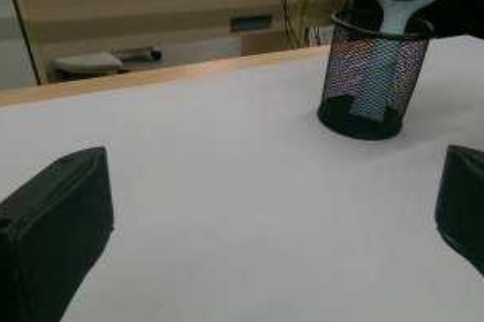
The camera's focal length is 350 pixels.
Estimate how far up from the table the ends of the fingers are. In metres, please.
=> 0.103 metres.
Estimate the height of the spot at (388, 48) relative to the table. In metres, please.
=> 0.086 metres.
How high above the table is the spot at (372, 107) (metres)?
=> 0.032 metres.
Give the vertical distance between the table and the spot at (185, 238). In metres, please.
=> 0.000 metres.
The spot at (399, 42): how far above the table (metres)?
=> 0.091 metres.
